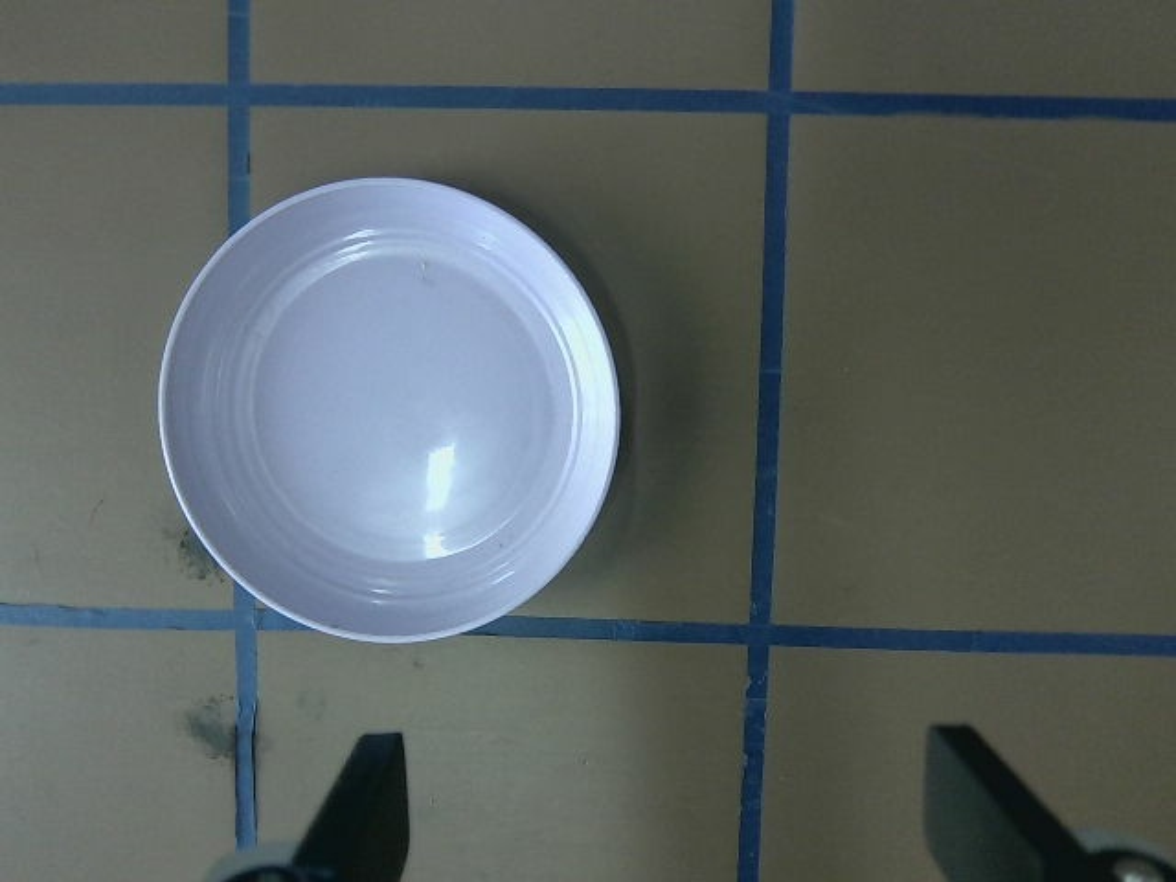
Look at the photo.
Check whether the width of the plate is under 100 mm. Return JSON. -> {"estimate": false}
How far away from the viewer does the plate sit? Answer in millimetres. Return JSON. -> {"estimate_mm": 389}
